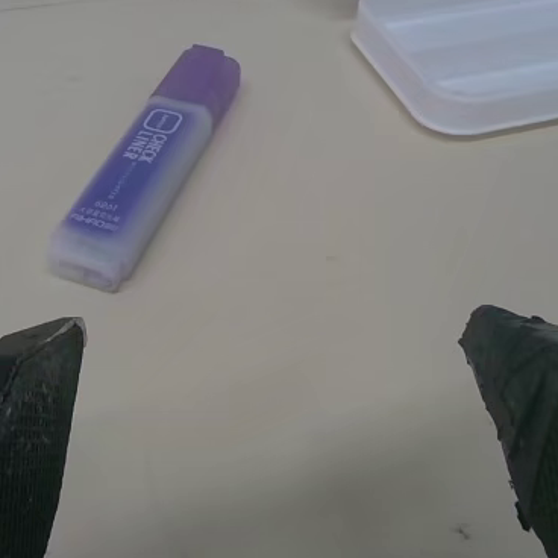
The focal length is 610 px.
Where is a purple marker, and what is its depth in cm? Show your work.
Pixel: (144, 169)
Opposite edges: (116, 146), (179, 191)
Apparent size = √((179 − 116)² + (191 − 146)²) = 77 px
Physical size ≈ 2.6 cm
Depth = focal length × physical size / apparent size = 610 × 2.6 / 77 = 20.6 cm
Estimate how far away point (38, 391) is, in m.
0.080
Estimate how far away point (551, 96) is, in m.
0.241
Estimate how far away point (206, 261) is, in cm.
19.7
